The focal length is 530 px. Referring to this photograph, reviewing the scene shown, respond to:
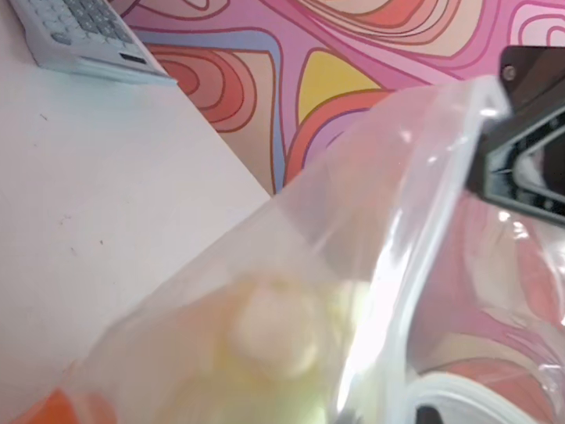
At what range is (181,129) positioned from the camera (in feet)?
1.980

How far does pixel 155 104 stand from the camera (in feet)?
1.948

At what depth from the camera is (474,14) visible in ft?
1.864

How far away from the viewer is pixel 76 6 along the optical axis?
549 mm

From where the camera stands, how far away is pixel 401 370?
9.3 centimetres

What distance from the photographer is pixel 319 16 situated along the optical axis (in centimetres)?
62.9

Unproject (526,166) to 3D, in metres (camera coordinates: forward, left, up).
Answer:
(0.159, -0.080, 0.014)

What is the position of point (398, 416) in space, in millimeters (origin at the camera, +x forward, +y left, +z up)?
(87, -20, -31)

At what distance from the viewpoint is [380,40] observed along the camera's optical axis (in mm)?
615

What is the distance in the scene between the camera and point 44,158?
0.445 m

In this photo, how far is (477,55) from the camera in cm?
58.3
